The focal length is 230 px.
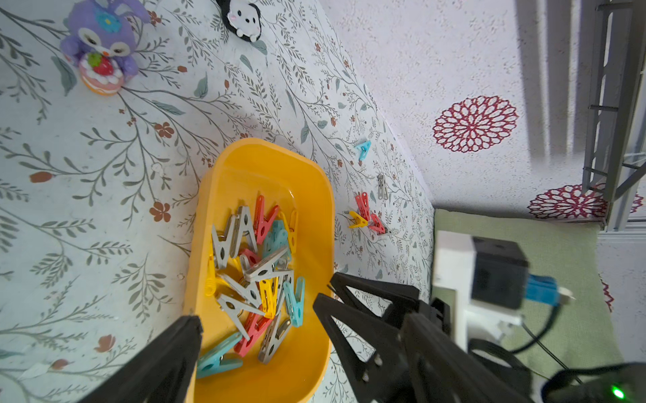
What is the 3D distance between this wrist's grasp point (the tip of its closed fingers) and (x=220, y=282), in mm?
177

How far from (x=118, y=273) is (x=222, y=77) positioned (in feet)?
0.739

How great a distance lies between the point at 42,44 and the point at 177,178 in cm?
13.0

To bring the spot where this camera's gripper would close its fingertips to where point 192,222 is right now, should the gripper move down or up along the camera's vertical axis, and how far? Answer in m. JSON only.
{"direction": "up", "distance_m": 0.029}

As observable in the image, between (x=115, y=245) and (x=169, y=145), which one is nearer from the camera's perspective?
(x=115, y=245)

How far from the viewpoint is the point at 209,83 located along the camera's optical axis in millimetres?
266

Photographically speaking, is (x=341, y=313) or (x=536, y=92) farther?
(x=536, y=92)

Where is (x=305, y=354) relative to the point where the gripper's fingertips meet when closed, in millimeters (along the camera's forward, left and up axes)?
(181, 2, -128)

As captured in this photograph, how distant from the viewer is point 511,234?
670 millimetres

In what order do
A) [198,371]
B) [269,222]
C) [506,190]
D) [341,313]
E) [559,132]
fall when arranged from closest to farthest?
[341,313] → [198,371] → [269,222] → [559,132] → [506,190]

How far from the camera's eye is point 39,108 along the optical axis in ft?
0.546

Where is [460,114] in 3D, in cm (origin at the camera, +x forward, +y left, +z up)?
(55.6, -38.2, 20.0)

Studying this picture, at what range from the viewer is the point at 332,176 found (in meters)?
0.410

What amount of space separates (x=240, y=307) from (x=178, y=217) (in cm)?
10.8

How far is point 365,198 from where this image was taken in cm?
47.5

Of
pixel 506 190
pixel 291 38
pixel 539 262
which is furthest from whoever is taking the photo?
pixel 506 190

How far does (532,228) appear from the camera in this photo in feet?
2.178

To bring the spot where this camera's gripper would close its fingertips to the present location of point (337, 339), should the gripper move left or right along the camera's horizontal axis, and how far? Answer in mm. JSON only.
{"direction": "right", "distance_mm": 25}

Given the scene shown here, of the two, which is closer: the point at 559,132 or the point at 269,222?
the point at 269,222

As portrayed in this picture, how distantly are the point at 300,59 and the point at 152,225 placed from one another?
1.091 feet

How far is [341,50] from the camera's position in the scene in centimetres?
48.1

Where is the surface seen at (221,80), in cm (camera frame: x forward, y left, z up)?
(27.6, 10.4, 13.8)

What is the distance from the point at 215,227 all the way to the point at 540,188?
868 millimetres

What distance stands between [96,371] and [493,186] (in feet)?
3.030

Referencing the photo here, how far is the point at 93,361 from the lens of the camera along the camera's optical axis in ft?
0.574

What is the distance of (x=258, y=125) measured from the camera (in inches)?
12.12

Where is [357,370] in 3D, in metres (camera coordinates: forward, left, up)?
(0.167, -0.038, -0.119)
